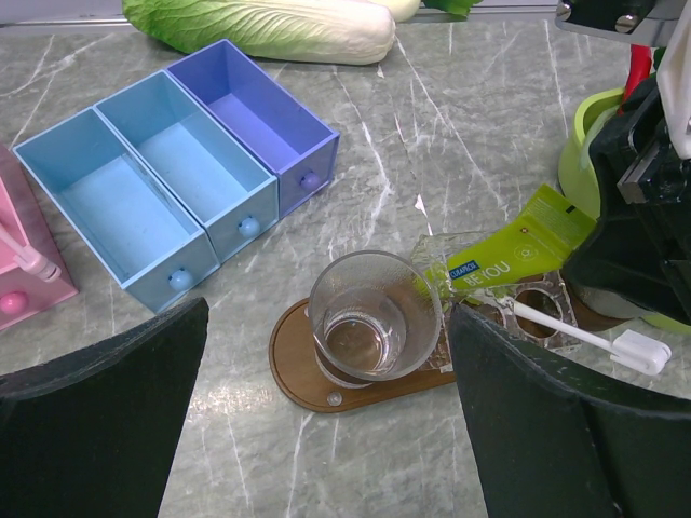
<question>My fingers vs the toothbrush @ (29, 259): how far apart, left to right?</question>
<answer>Left: 8.7 in</answer>
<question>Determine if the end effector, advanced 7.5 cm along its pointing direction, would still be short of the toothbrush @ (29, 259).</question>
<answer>Yes</answer>
